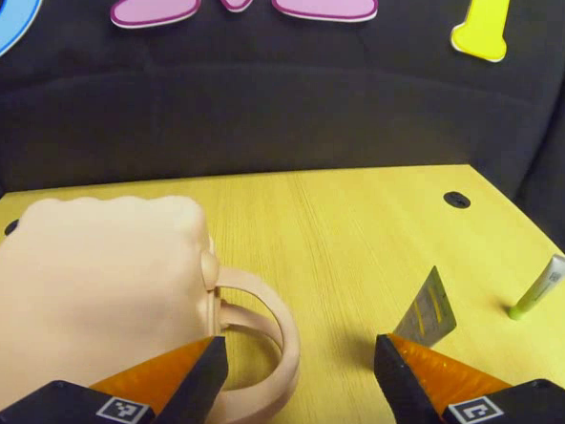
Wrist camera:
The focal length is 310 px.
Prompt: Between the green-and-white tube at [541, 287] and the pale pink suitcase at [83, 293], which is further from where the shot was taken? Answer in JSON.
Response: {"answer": "green-and-white tube"}

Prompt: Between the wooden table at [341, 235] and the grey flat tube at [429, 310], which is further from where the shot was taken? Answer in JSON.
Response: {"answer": "wooden table"}

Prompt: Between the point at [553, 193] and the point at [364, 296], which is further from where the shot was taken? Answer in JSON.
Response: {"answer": "point at [553, 193]"}

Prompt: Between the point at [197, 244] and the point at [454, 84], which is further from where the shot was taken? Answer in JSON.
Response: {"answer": "point at [454, 84]"}

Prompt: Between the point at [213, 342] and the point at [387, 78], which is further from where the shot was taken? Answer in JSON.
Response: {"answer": "point at [387, 78]"}

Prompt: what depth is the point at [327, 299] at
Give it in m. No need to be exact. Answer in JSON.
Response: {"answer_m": 0.33}

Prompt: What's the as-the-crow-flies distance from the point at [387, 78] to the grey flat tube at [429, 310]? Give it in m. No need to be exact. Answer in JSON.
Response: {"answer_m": 0.40}

